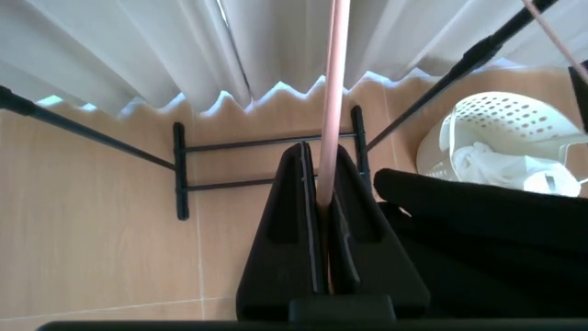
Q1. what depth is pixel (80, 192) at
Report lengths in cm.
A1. 122.2 cm

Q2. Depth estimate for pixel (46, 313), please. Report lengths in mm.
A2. 1133 mm

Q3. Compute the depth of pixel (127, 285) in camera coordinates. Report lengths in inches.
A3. 45.3 in

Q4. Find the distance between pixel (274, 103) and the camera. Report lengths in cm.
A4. 130.0 cm

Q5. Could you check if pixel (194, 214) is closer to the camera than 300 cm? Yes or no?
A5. Yes

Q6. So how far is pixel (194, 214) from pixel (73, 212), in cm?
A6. 49.5 cm

